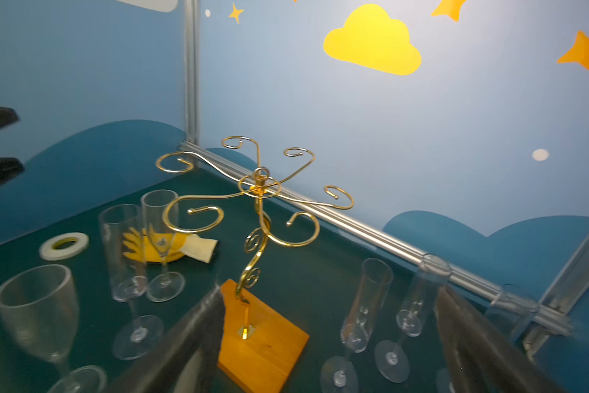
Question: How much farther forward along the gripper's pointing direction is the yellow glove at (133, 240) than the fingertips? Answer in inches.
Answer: Around 8.2 in to go.

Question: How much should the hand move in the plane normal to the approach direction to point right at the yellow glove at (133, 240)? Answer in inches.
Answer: It's 11.3 in to the left and 6.4 in down in the gripper's frame.

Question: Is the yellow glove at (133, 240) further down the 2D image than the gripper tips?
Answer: No.

